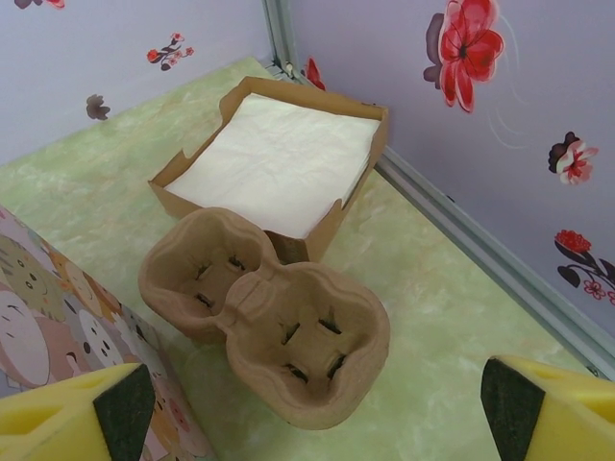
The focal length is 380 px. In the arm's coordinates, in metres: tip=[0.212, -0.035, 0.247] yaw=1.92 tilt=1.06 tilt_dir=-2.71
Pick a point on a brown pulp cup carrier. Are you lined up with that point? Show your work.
Brown pulp cup carrier: pixel (304, 330)
Going straight down, the gripper lands at: (361, 458)
Error right in the picture ≈ -0.037 m
Error up in the picture ≈ 0.090 m
Picture right, in the arm's axes = (cos(yaw), sin(yaw)) = (cos(1.92), sin(1.92)) = (-0.342, 0.940)
Picture up, in the arm's axes = (-sin(yaw), cos(yaw)) = (-0.940, -0.342)
Move = error right × picture right + error up × picture up = -0.037 × (-0.342, 0.940) + 0.090 × (-0.940, -0.342) = (-0.072, -0.066) m
Target = tip + move = (0.212, -0.035) + (-0.072, -0.066) = (0.140, -0.101) m
Distance to move = √((-0.072)² + (-0.066)²) = 0.098 m
Lined up (within 0.02 m)? 0.098 ≥ 0.02, so no
